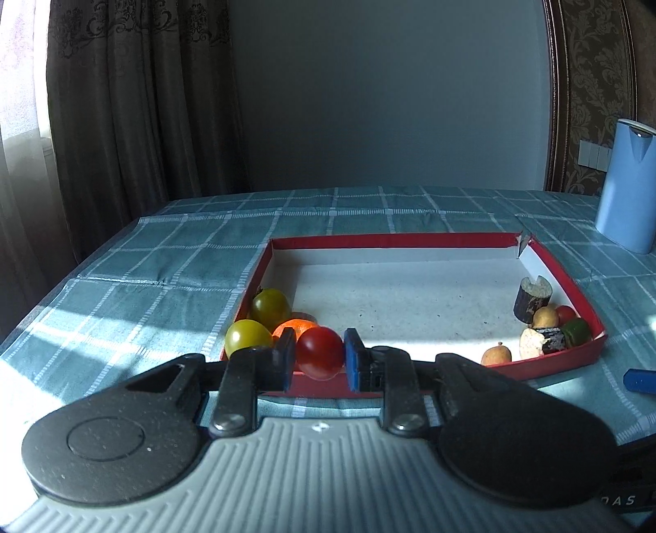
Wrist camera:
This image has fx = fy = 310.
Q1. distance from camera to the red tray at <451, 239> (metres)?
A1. Approx. 0.332m

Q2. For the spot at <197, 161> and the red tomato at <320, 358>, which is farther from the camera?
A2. The spot at <197, 161>

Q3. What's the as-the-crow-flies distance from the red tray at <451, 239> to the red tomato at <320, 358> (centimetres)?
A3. Approx. 26.3cm

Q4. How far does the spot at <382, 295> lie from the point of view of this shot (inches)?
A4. Approx. 11.5in

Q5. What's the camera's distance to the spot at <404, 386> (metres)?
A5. Approx. 0.076m

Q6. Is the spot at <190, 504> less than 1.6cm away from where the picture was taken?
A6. No

